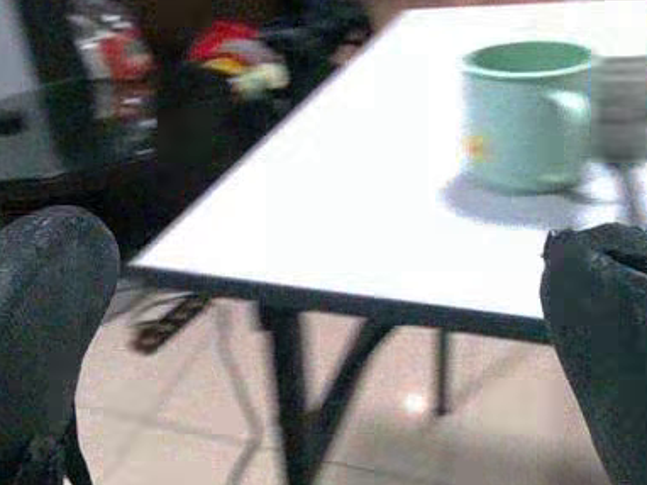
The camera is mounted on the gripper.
By my estimate, the green mug seen at (529, 111) is 39.2 cm from the camera.
By my estimate, the spot at (519, 211) is 42.5 cm from the camera.
By my estimate, the spot at (434, 421) is 107.5 cm from the camera.
By my estimate, the spot at (641, 211) is 41.0 cm from the camera.
By my estimate, the spot at (285, 216) is 45.8 cm from the camera.
By my estimate, the spot at (239, 256) is 42.0 cm from the camera.
From the viewpoint of this photo, the spot at (546, 41) is 43.7 cm away.
